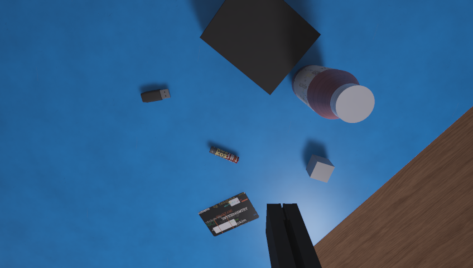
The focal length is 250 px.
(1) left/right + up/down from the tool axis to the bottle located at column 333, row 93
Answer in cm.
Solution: Right by 5.4 centimetres, up by 6.3 centimetres.
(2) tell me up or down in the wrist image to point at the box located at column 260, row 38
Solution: Up.
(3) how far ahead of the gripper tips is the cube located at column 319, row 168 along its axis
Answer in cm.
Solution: 17.8 centimetres.
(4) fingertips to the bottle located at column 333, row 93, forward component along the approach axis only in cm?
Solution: 7.8 centimetres.
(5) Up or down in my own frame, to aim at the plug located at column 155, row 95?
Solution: Up.
